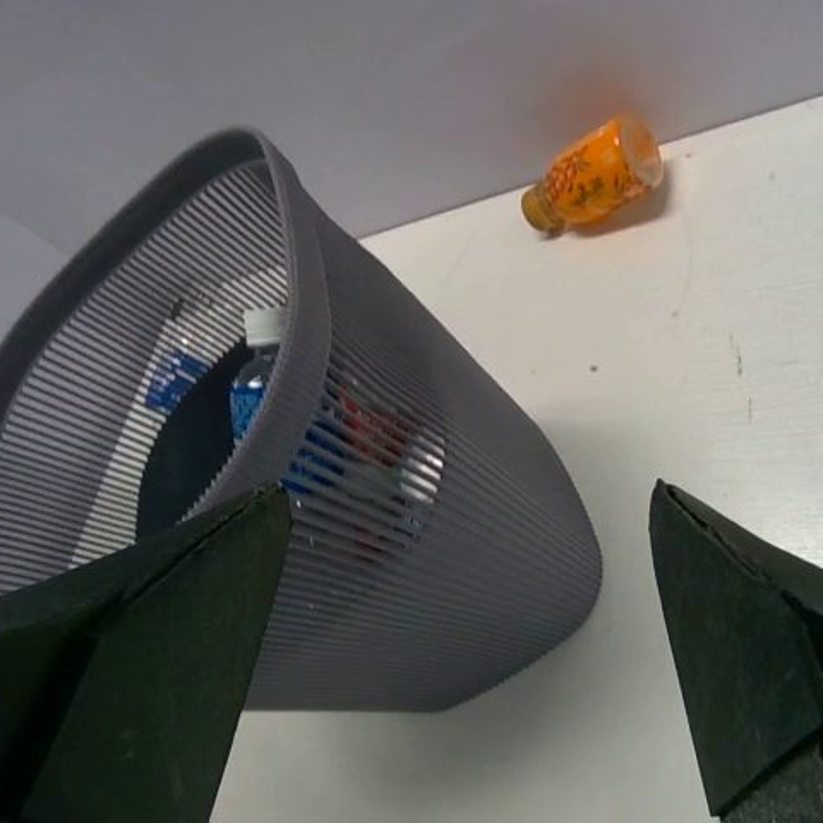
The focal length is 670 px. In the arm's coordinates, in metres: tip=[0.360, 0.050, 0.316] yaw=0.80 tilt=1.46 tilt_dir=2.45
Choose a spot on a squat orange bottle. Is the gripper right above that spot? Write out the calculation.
Squat orange bottle: pixel (612, 163)
Where the gripper would land: (778, 695)
Offset right in the picture ≈ -0.029 m
Offset up in the picture ≈ 0.376 m
Picture right, in the arm's axes = (cos(yaw), sin(yaw)) = (cos(0.80), sin(0.80)) = (0.697, 0.717)
Picture up, in the arm's axes = (-sin(yaw), cos(yaw)) = (-0.717, 0.697)
Move = offset right × picture right + offset up × picture up = -0.029 × (0.697, 0.717) + 0.376 × (-0.717, 0.697) = (-0.290, 0.241) m
New position = tip + move = (0.360, 0.050) + (-0.290, 0.241) = (0.070, 0.291) m
Distance to move = √((-0.290)² + 0.241²) = 0.377 m
Lined up (within 0.02 m)? 0.377 ≥ 0.02, so no
